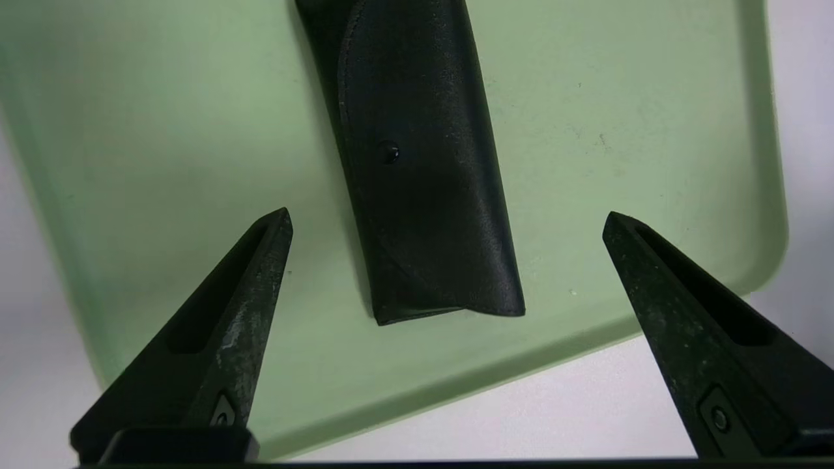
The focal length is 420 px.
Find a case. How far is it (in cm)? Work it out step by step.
Position in the image: (423, 163)
Opposite edges: (344, 173), (493, 138)
Apparent size = √((493 − 344)² + (173 − 138)²) = 153 px
Actual size ≈ 6.8 cm
Distance = focal length × actual size ÷ apparent size = 420 × 6.8 ÷ 153 = 18.7 cm
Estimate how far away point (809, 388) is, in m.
0.067
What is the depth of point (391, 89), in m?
0.175
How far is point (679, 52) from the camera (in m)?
0.241
